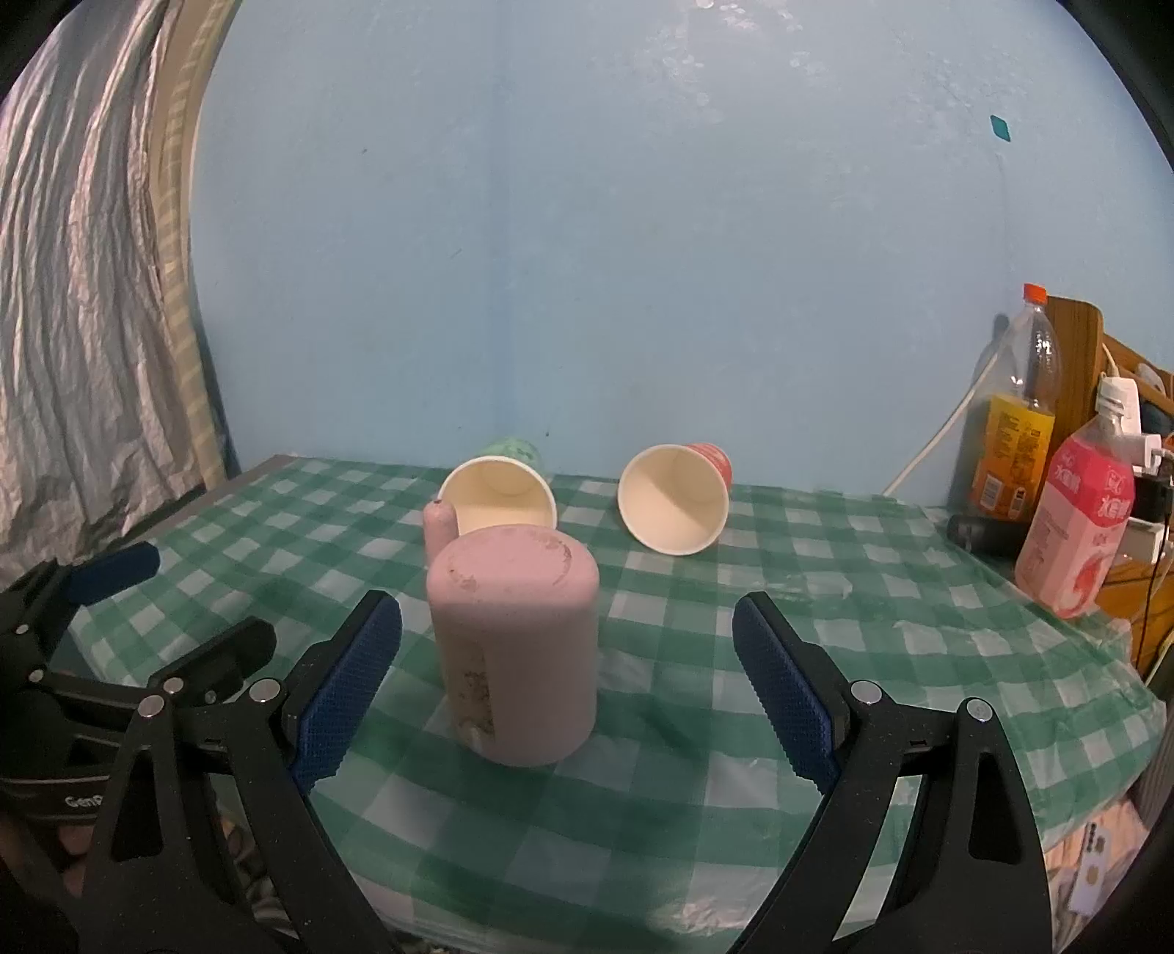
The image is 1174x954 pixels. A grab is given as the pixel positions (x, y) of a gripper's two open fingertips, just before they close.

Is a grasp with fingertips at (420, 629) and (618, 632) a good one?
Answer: Yes

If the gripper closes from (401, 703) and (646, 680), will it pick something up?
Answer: No

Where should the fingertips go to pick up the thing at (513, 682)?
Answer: [[412, 631], [622, 615]]

